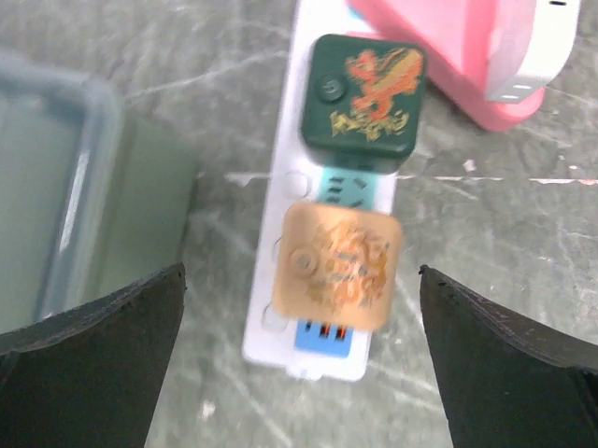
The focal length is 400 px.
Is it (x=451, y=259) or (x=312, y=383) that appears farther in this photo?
(x=312, y=383)

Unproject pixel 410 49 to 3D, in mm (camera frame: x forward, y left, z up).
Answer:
(187, -53, 82)

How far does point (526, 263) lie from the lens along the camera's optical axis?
245mm

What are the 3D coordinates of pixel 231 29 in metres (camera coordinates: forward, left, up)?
(0.321, 0.053, 0.154)

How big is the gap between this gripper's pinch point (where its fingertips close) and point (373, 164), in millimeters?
89

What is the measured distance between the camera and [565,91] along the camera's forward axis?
0.798ft

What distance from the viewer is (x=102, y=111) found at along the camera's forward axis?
0.682ft

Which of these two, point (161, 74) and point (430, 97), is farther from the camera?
point (161, 74)

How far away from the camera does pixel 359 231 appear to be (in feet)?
0.620

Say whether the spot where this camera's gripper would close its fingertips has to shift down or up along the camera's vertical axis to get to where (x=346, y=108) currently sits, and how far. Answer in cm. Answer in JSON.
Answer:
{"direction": "up", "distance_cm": 7.3}

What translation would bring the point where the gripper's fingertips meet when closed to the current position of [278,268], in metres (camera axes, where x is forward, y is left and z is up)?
(0.047, 0.010, -0.003)

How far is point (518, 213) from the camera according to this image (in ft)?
0.814

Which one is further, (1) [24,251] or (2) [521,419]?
(1) [24,251]

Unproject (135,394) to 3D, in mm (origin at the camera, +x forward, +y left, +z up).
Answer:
(109, 44, -46)

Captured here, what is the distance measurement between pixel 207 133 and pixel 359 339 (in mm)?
195

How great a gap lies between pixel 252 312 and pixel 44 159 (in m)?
0.144

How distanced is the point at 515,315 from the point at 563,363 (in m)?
0.033

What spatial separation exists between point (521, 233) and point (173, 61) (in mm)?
295

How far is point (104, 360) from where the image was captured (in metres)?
0.093

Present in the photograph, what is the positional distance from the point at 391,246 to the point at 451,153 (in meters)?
0.113

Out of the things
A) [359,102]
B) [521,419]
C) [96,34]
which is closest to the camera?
[521,419]

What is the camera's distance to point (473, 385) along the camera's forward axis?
0.095 meters

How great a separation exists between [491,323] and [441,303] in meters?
0.030

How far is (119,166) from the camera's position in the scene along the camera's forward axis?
0.728 feet

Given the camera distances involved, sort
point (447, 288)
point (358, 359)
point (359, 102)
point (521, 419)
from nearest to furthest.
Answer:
point (521, 419)
point (447, 288)
point (359, 102)
point (358, 359)

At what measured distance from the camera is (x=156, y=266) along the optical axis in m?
0.288

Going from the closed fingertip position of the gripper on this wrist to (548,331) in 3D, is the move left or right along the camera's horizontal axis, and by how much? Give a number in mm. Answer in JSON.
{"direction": "right", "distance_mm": 53}
